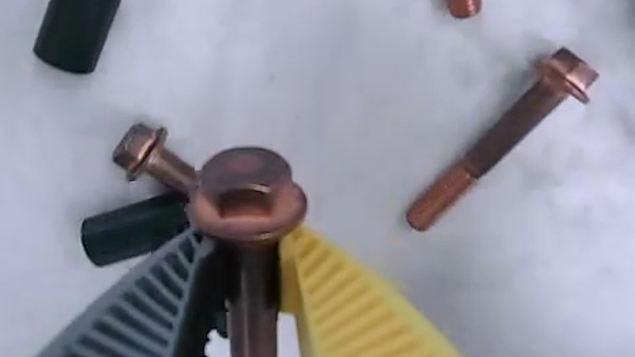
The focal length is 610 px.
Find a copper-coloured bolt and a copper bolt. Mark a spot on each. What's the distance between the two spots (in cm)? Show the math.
Copper-coloured bolt: at (141, 151), depth ≈ 19.3 cm
Copper bolt: at (564, 75), depth ≈ 18.7 cm
Offset in the image plane ≈ 13.2 cm
Depth offset = 19.3 - 18.7 = 0.6 cm
Total distance = √(offset in the image plane² + depth offset²) = √(13.2² + 0.6²) = 13.2 cm
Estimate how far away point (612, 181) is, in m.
0.208
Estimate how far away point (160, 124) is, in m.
0.204
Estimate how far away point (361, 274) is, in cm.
11.0
